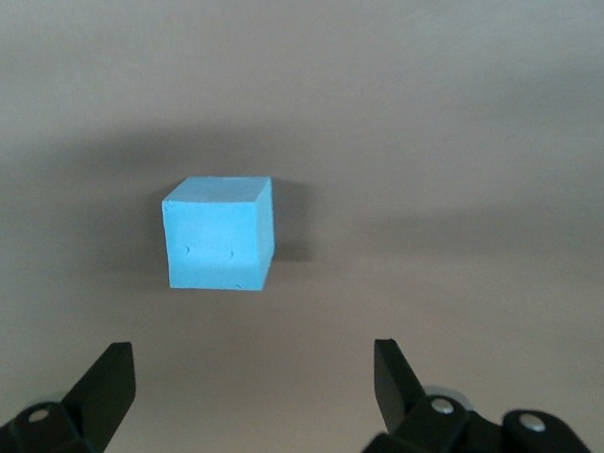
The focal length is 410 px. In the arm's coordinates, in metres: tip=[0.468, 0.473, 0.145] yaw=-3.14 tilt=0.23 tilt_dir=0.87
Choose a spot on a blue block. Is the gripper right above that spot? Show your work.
Blue block: at (219, 225)
Going straight down, the gripper lands at: (294, 226)
Offset right in the image ≈ -0.033 m
Offset up in the image ≈ 0.028 m
Image right, in the arm's axes = (cos(yaw), sin(yaw)) = (cos(-3.14), sin(-3.14)) = (-1.000, -0.002)
Image up, in the arm's axes = (-sin(yaw), cos(yaw)) = (0.002, -1.000)
Move = offset right * image right + offset up * image up = -0.033 * (-1.000, -0.002) + 0.028 * (0.002, -1.000) = (0.033, -0.028) m
Goal = tip + move = (0.468, 0.473) + (0.033, -0.028) = (0.501, 0.445) m
Distance to move = sqrt(0.033^2 + (-0.028)^2) = 0.043 m
Lined up (within 0.02 m)? 0.043 >= 0.02, so no
